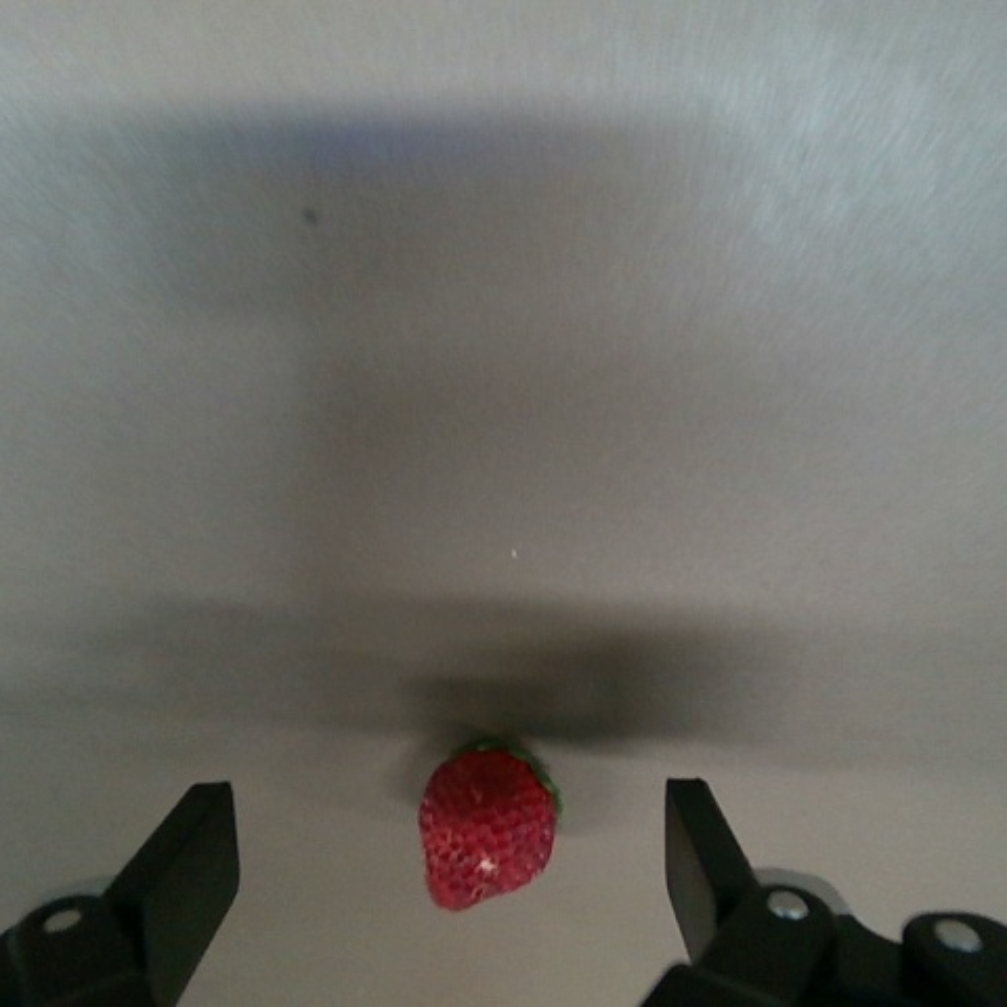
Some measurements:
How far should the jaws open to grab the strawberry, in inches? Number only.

1.3

